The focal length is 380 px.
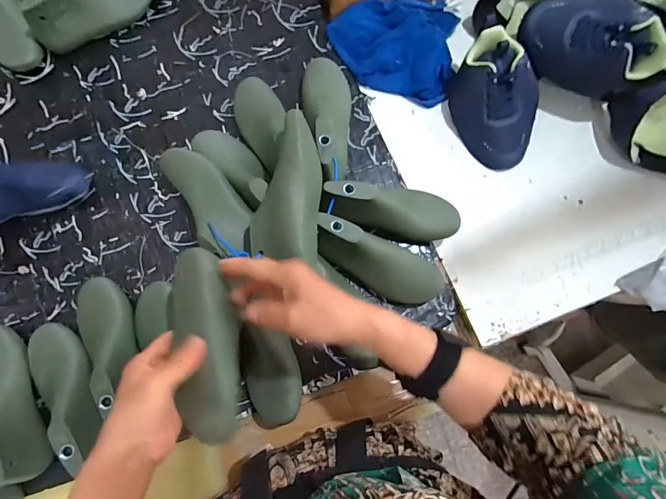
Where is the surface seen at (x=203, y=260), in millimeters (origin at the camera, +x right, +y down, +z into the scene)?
(-130, 12, 374)

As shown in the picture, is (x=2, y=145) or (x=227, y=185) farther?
(x=2, y=145)

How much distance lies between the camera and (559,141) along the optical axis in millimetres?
609

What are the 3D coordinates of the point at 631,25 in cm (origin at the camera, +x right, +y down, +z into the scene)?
(38.9, -29.2, 54.0)

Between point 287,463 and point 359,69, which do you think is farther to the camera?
point 359,69

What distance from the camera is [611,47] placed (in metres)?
0.547

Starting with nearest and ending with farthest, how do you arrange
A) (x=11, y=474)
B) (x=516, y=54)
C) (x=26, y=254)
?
1. (x=11, y=474)
2. (x=26, y=254)
3. (x=516, y=54)

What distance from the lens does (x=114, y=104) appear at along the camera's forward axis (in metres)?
0.555

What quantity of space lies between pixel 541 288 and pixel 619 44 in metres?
0.336

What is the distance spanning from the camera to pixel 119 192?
0.527 meters

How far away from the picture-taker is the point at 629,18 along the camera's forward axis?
1.783ft

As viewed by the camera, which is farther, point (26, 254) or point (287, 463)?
point (26, 254)

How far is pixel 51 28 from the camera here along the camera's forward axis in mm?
538

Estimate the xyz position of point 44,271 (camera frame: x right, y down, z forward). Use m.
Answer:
(-0.393, 0.030, 0.494)

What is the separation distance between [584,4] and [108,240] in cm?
72.9

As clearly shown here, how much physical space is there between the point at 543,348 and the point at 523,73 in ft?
3.300

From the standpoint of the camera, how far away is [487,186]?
1.903ft

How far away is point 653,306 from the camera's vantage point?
0.578 meters

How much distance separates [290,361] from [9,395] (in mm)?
327

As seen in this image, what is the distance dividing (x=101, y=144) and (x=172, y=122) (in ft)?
0.345

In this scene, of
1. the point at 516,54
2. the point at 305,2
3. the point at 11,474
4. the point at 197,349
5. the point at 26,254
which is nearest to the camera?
the point at 197,349

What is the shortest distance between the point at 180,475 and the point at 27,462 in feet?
0.557

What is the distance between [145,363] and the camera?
33.0cm
